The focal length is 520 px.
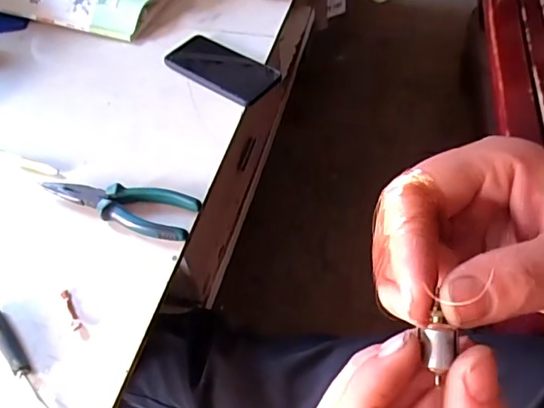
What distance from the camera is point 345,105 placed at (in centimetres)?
119.5

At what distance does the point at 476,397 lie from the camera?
150 millimetres

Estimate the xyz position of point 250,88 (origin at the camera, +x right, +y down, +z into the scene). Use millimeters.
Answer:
(-27, -144, 648)

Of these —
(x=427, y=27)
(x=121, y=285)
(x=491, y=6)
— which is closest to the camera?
(x=121, y=285)

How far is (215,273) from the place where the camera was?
900 millimetres

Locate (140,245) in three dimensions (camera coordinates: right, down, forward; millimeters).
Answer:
(-136, 42, 535)

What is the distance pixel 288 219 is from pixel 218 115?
1.427ft

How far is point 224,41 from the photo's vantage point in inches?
28.43

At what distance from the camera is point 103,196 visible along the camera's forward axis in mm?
553

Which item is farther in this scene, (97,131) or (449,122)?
(449,122)

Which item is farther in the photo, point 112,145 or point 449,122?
point 449,122

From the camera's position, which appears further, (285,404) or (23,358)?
(285,404)

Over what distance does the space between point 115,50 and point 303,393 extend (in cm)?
51.9

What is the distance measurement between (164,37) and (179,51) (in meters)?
0.05

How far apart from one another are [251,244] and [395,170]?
366 millimetres

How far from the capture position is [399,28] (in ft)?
4.84

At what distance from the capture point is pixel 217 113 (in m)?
0.65

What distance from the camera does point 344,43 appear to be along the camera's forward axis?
1427 mm

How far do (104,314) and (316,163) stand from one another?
2.279 ft

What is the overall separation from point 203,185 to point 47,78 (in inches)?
11.73

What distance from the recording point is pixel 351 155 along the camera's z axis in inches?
44.50

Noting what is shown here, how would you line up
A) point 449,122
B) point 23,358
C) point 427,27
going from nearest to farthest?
1. point 23,358
2. point 449,122
3. point 427,27

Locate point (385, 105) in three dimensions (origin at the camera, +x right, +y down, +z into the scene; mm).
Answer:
(268, -233, 1221)
